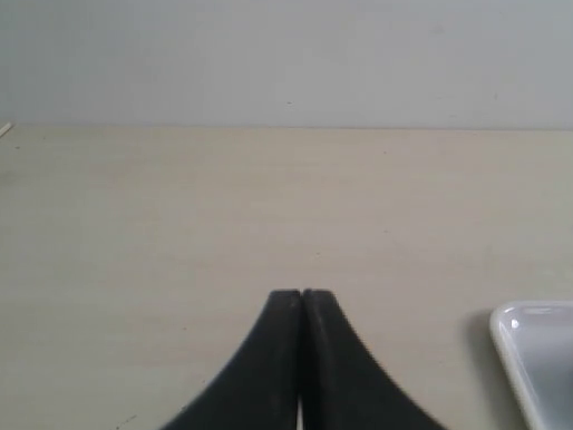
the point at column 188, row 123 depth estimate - 0.71 metres
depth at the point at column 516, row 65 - 0.66 metres
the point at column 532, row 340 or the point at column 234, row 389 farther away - The point at column 532, row 340
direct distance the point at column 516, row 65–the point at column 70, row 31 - 0.53 metres
